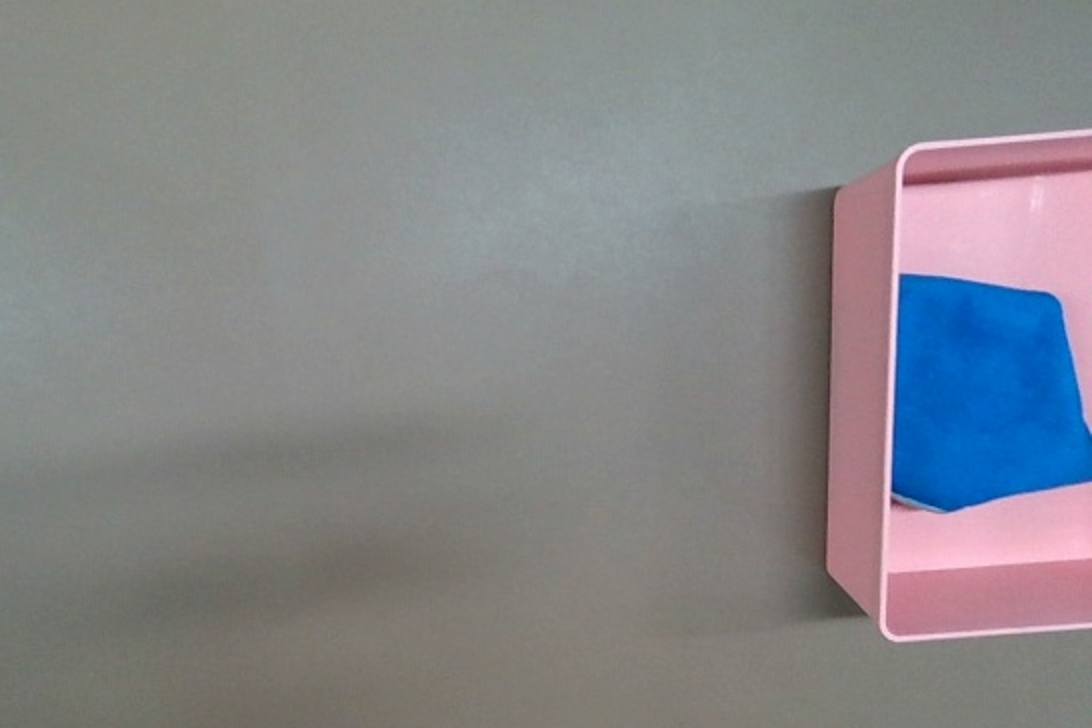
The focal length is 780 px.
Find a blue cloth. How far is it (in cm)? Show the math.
Position in the image: (993, 425)
Edge pixels: (991, 498), (998, 286)
Span in the image = √((998 − 991)² + (498 − 286)²) = 212 px
True span ≈ 15.4 cm
Distance = focal length × true span ÷ span in the image = 780 × 15.4 ÷ 212 = 56.7 cm
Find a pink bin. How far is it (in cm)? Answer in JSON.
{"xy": [993, 211], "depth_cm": 56.1}
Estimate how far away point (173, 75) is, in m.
0.551
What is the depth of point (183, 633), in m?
0.641
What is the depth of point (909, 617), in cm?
55.3
